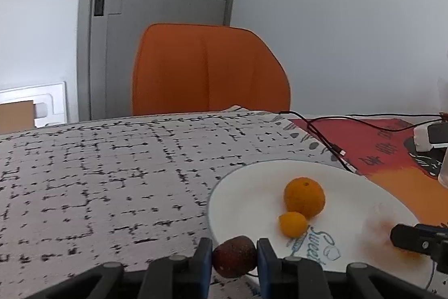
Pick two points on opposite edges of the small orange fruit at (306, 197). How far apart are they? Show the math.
True size: about 4.2 cm
Edge pixels: (285, 189), (324, 205)
Size in pixels = sqrt((324 - 285)^2 + (205 - 189)^2) = 42 px
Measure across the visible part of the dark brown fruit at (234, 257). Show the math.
True size: about 1.7 cm
Edge pixels: (226, 241), (243, 275)
Size in pixels = sqrt((243 - 226)^2 + (275 - 241)^2) = 38 px
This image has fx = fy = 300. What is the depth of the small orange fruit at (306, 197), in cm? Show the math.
Depth = focal length * true size / size in pixels = 300 * 4.2 / 42 = 30.0 cm
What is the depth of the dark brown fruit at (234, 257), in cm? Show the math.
Depth = focal length * true size / size in pixels = 300 * 1.7 / 38 = 13.4 cm
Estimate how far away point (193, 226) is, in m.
0.270
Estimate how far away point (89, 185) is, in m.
0.295
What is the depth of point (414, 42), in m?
0.720
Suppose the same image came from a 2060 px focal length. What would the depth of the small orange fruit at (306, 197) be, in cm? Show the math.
Depth = focal length * true size / size in pixels = 2060 * 4.2 / 42 = 206.0 cm
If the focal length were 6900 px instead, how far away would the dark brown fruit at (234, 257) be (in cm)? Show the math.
Depth = focal length * true size / size in pixels = 6900 * 1.7 / 38 = 308.7 cm
